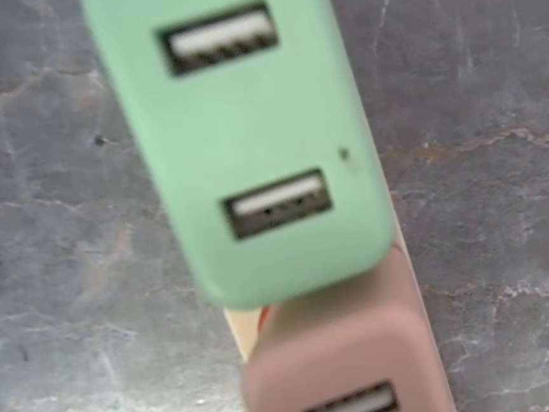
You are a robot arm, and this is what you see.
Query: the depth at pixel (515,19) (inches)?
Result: Roughly 4.5 in
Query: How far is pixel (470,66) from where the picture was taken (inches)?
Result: Roughly 4.7 in
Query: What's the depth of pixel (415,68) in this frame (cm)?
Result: Roughly 12.2 cm
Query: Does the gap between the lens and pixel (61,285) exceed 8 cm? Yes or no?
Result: Yes
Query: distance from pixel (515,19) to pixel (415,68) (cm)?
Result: Roughly 3.2 cm
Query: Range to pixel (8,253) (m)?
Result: Roughly 0.149 m
